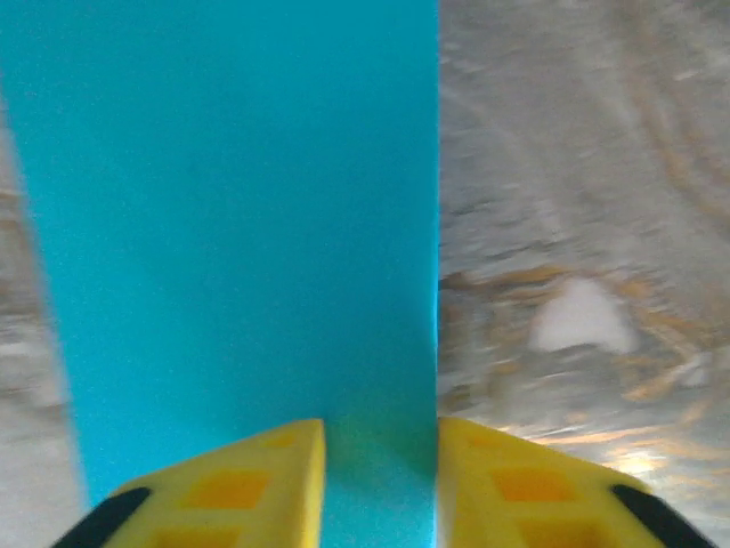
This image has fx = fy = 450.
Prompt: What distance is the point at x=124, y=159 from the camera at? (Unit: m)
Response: about 0.098 m

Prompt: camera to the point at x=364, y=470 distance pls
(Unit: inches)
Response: about 4.0 in

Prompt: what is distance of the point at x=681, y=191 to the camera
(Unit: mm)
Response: about 93 mm

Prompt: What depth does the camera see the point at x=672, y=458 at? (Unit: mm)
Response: about 105 mm

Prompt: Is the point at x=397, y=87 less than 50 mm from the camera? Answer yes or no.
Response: no

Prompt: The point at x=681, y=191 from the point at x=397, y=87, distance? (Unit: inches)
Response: about 2.5 in

